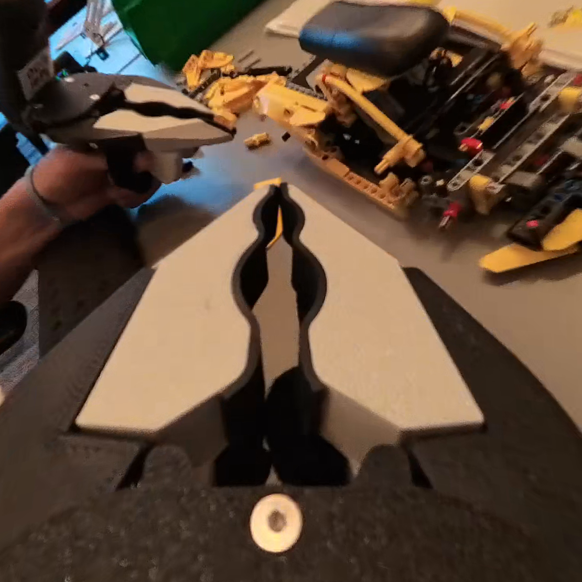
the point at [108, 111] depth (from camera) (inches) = 12.8
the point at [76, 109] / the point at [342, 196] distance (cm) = 21.4
